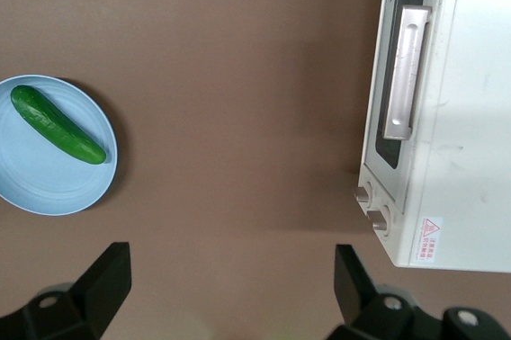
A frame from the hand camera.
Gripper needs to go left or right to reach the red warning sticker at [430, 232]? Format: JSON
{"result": "right"}

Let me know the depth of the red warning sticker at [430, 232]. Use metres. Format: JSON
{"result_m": 0.365}

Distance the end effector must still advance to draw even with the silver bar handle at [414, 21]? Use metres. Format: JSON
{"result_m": 0.193}

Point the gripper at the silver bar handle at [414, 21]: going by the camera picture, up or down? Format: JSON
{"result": "up"}

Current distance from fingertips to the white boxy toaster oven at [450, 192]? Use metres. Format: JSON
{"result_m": 0.284}

